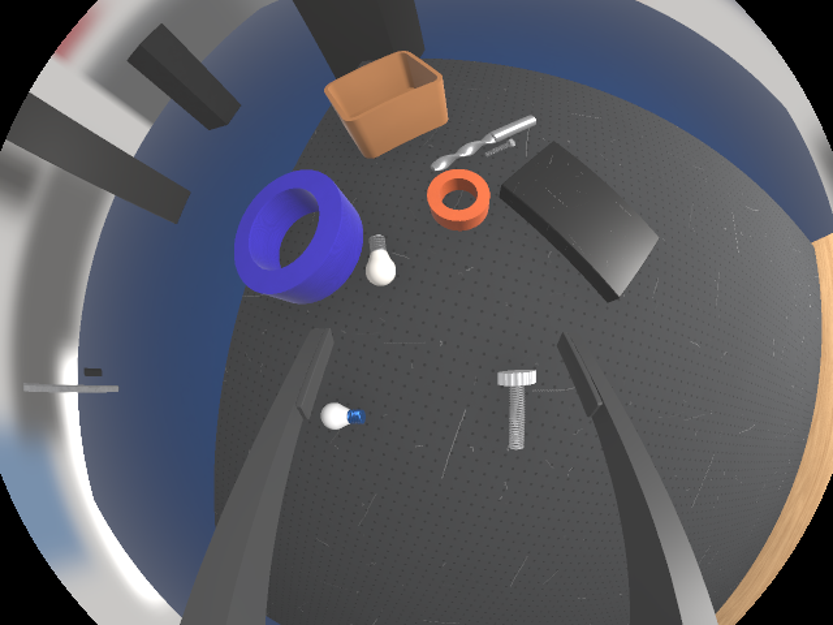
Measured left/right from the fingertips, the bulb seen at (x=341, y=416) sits 2.8 inches to the left.
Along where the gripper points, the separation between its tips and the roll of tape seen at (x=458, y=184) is 7.1 inches.
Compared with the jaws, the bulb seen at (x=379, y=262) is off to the left.
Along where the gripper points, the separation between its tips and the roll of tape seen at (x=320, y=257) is 4.4 inches.
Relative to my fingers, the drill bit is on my right.
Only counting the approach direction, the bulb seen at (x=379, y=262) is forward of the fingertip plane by 4.9 inches.
